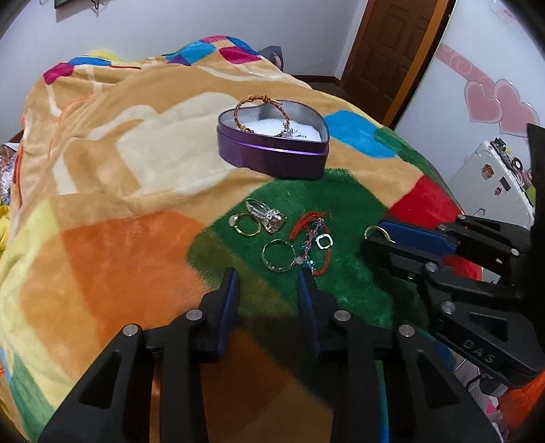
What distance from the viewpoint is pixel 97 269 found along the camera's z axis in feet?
0.286

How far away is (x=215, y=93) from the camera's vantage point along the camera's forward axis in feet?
0.794

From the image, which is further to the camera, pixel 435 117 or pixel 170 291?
pixel 435 117

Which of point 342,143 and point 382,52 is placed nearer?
point 342,143

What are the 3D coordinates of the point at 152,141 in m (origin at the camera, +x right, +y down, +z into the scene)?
(-0.122, -0.082, 0.185)

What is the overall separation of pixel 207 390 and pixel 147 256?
0.081m

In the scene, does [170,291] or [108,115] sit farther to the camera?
[108,115]

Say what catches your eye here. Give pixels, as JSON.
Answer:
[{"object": "red cord bracelet", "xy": [312, 235]}]

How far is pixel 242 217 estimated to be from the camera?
150 millimetres

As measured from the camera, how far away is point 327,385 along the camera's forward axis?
8.7cm

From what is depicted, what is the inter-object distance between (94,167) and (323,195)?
0.215 metres

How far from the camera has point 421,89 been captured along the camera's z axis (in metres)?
0.774

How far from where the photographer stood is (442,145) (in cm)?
81.4

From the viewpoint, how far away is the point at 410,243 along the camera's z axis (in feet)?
0.409

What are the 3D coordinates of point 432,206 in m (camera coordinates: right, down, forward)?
(0.164, -0.015, 0.177)

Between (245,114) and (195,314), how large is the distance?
0.598 feet

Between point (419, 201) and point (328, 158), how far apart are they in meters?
0.101

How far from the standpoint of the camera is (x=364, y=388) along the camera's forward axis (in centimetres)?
4.3
